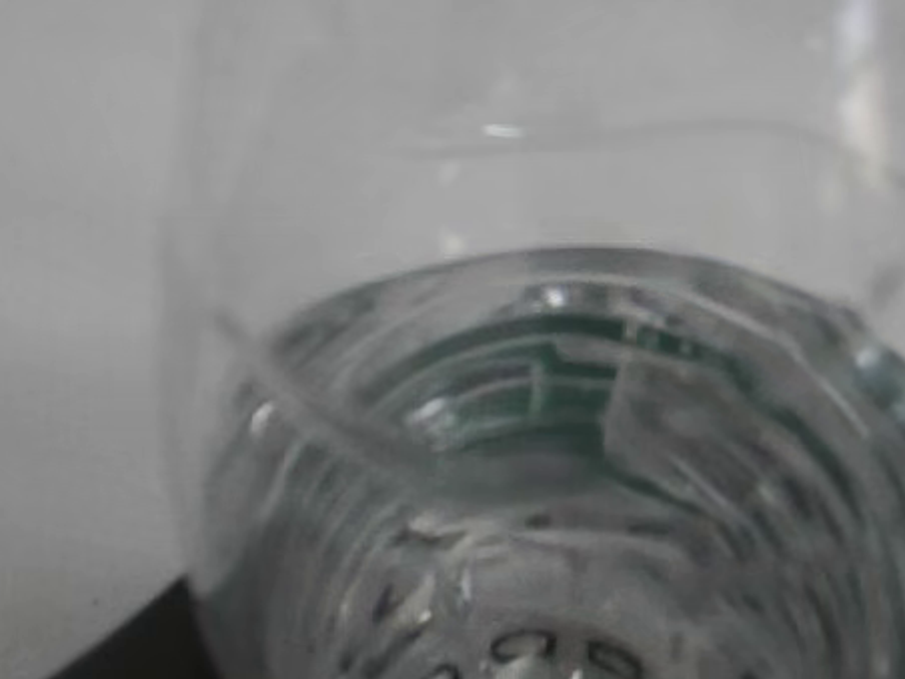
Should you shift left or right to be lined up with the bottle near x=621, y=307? Right
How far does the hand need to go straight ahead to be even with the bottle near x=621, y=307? 3.6 in
